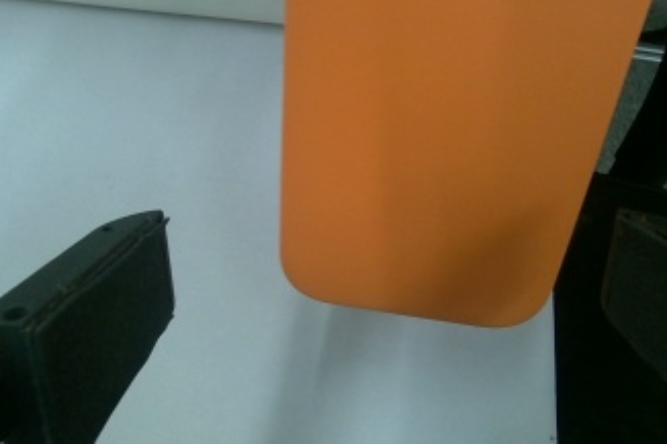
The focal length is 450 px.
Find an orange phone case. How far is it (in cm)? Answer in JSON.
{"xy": [459, 50], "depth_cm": 8.5}
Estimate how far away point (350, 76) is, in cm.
9.0
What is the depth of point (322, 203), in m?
0.104
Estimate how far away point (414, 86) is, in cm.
8.9
